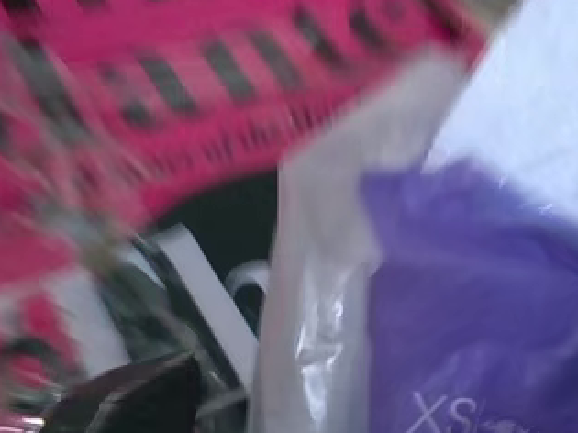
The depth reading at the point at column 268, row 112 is 0.17 meters.
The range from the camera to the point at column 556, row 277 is 0.11 meters.
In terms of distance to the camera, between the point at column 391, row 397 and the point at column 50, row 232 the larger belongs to the point at column 50, row 232.
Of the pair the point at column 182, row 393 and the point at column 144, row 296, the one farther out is the point at column 144, row 296.
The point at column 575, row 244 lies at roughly 0.11 meters from the camera.
